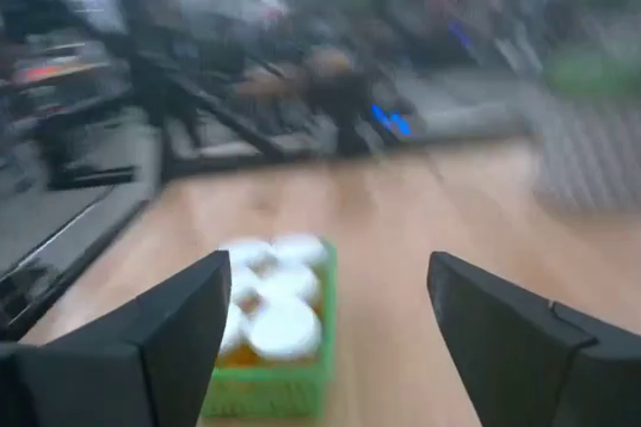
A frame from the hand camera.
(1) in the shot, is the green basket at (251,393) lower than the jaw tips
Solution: yes
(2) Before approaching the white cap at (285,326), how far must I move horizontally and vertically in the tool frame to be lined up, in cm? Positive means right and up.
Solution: [-1.7, -9.2]
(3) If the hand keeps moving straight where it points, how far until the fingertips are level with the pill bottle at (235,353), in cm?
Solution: 9.3
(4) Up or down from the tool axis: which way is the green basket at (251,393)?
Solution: down
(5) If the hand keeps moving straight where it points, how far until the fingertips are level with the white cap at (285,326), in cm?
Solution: 10.3
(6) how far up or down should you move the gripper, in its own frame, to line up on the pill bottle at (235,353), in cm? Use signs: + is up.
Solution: -10.4
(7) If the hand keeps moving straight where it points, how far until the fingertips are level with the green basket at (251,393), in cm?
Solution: 8.8
